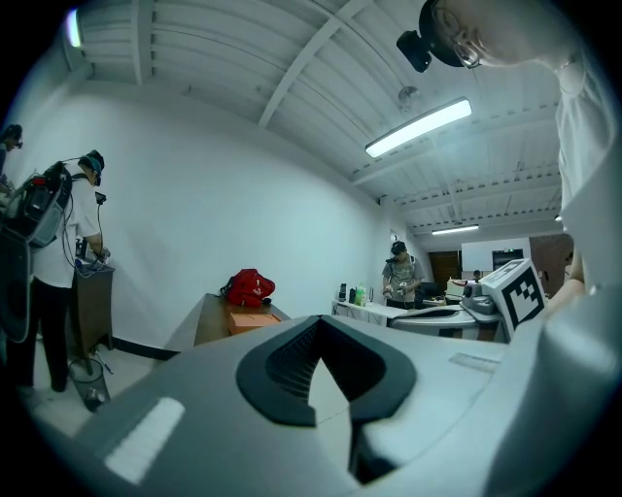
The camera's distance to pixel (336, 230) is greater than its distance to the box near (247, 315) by 4.6 feet.
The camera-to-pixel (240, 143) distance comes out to 4.4 feet.
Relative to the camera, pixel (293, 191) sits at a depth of 5.6 feet.
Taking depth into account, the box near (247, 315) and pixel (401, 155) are 8.2 feet apart.
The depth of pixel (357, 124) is 4.8 feet.
